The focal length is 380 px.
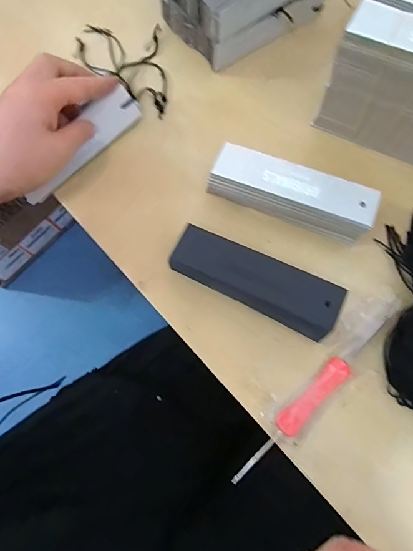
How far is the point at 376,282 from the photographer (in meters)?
0.30

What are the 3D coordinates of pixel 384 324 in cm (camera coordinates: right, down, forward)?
(13.2, 3.5, 28.6)

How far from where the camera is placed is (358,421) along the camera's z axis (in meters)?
0.27

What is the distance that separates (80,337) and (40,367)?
13.5 centimetres

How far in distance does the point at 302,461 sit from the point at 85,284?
943 mm

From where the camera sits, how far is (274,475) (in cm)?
40.5

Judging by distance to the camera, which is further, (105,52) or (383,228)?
(105,52)

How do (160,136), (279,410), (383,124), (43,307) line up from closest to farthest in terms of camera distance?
(279,410) → (383,124) → (160,136) → (43,307)

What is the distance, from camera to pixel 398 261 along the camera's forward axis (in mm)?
301

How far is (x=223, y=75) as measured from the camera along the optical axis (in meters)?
0.36

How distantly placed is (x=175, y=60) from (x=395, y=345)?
327mm

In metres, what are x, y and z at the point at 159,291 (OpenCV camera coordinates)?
(-0.038, 0.012, 0.306)

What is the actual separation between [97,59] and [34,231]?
0.74 metres

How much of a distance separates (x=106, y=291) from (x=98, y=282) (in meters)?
0.04

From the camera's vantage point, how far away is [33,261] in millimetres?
1086

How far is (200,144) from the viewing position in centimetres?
34.5

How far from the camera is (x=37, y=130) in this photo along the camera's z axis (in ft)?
0.84

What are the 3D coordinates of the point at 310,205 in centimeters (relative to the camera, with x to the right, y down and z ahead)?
(7.9, -5.4, 28.9)

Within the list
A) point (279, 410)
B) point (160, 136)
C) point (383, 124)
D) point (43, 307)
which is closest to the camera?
point (279, 410)

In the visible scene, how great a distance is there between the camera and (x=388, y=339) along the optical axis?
0.28m

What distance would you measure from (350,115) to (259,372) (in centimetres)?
21.8

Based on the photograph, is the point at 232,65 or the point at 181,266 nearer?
the point at 181,266

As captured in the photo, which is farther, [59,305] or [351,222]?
[59,305]
